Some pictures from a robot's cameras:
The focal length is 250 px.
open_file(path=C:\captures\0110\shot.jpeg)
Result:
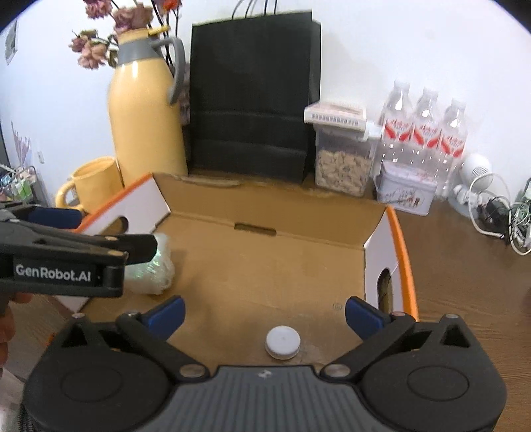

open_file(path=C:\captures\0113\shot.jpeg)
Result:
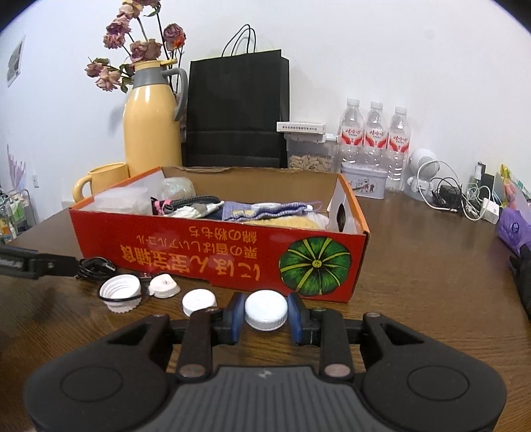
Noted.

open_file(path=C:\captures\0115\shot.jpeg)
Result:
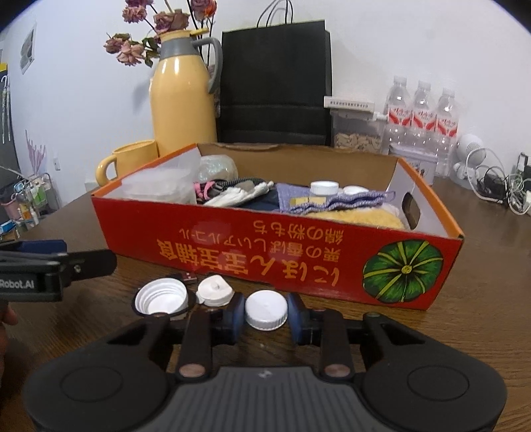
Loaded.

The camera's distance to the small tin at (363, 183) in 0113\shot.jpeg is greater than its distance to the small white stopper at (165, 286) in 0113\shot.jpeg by 28.6 cm.
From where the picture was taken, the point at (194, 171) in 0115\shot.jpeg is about 37.0 cm away.
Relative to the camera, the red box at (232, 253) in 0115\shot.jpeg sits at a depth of 18.2 cm.
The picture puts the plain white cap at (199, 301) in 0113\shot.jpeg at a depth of 19.7 cm.
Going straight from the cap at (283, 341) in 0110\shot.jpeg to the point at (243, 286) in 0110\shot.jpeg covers 8.3 cm.
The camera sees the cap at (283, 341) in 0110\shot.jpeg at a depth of 18.7 cm.
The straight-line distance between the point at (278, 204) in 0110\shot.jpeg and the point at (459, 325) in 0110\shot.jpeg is 25.2 cm.
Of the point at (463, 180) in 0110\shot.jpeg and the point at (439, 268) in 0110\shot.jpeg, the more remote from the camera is the point at (463, 180) in 0110\shot.jpeg.
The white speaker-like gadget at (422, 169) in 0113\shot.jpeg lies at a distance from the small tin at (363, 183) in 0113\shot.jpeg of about 17.6 cm.
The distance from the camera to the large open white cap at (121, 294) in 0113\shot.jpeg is 18.8 cm.
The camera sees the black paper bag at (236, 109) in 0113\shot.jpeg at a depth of 52.5 cm.
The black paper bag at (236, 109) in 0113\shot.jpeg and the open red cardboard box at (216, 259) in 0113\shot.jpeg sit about 45.2 cm from each other.
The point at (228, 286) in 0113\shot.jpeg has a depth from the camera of 22.4 cm.
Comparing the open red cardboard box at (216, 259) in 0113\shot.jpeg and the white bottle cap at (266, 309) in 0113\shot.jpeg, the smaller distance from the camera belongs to the white bottle cap.
